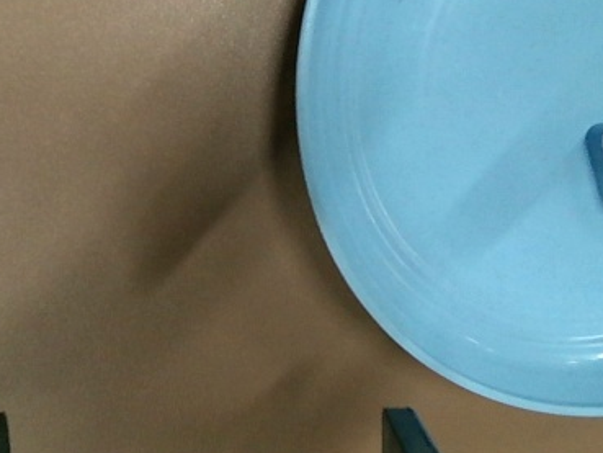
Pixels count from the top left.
The actual distance between the blue plate at <366, 236> and point <293, 139> is close to 4 centimeters.
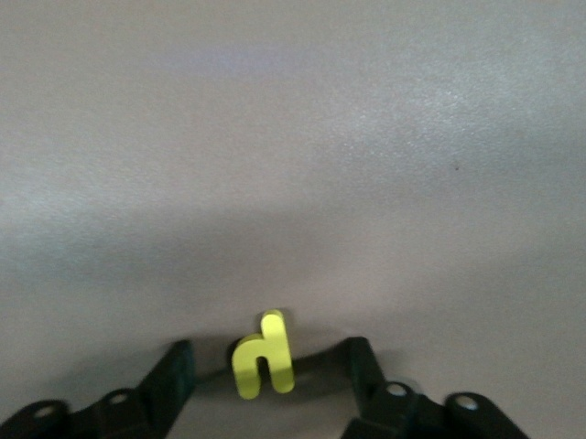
The actual distance between point <233, 339> and the letter at <279, 351> is close to 2 centimeters.
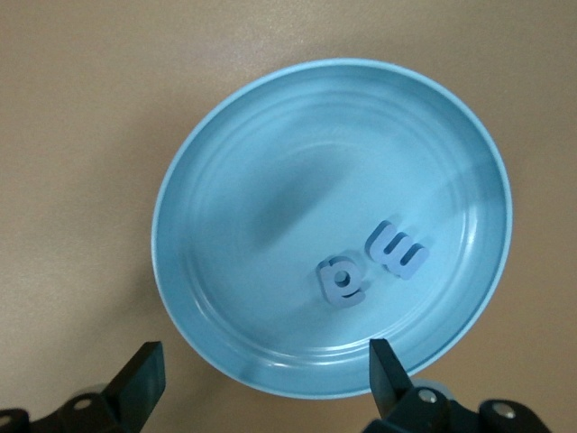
The actual distance between point <375, 104> and the blue plate at <194, 279> is close to 14 centimeters.
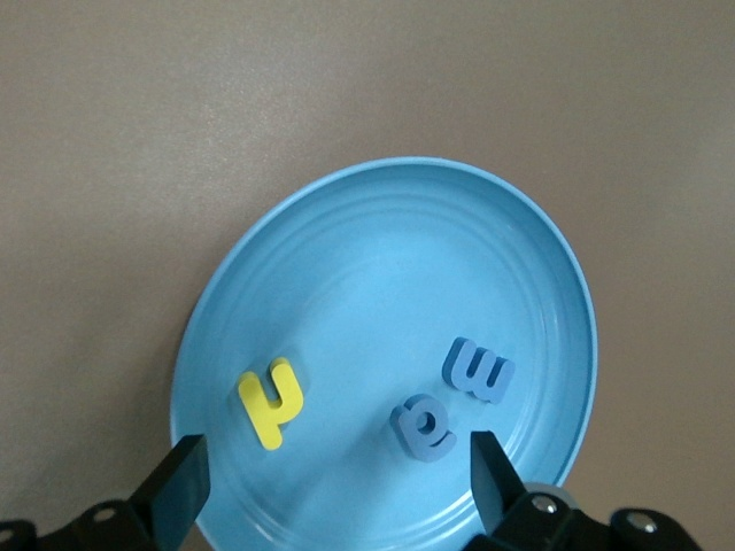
The actual distance between point <293, 474> and the blue plate at <345, 299> is close to 8 centimeters.
